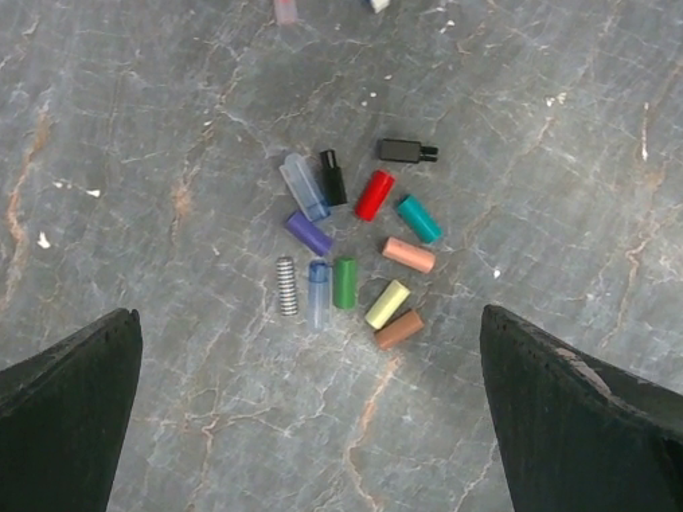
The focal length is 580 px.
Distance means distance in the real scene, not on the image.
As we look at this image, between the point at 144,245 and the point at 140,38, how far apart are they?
12.8cm

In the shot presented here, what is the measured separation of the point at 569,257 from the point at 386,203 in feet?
0.38

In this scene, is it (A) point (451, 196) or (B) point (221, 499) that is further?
(B) point (221, 499)

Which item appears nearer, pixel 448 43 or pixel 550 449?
pixel 550 449

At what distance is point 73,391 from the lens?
0.341 feet

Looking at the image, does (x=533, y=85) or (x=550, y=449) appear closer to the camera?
(x=550, y=449)

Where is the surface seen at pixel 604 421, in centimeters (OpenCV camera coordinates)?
(3.8, 2.4, 8.6)

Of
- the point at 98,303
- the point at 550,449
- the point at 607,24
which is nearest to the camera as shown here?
the point at 550,449

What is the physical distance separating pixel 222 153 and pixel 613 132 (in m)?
0.23

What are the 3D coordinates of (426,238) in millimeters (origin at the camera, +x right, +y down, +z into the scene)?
(51, -11, 353)

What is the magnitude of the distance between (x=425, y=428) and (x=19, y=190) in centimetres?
30.3

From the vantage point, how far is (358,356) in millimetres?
372

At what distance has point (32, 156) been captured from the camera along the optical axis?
1.178ft

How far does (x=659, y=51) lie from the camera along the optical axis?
0.34 m

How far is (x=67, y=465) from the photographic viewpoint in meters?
0.10

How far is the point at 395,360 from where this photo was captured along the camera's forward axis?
1.221 feet

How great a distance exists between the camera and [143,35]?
347 millimetres

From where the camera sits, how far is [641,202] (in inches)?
13.92

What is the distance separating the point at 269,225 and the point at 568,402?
279 millimetres

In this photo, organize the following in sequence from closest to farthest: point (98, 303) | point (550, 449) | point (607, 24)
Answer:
point (550, 449) → point (607, 24) → point (98, 303)

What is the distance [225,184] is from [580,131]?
21.6 cm

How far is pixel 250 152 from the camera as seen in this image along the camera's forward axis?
0.35 meters

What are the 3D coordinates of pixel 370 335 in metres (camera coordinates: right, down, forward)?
(0.018, 0.050, 0.370)
